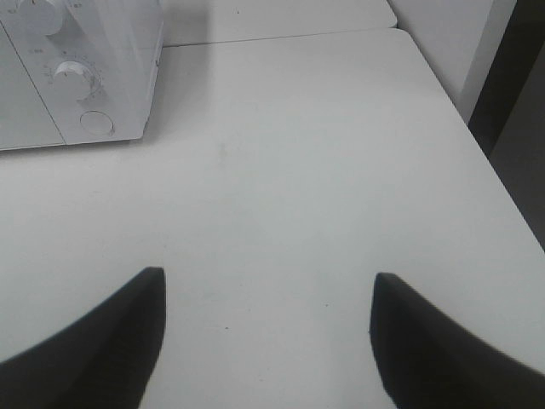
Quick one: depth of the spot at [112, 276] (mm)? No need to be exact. 407 mm, roughly.
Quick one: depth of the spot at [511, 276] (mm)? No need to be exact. 382 mm, roughly.
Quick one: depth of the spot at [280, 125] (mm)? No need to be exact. 537 mm, roughly.
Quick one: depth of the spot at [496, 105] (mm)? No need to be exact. 1068 mm, roughly.
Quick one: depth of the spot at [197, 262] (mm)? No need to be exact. 411 mm, roughly.
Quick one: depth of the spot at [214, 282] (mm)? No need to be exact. 395 mm, roughly.
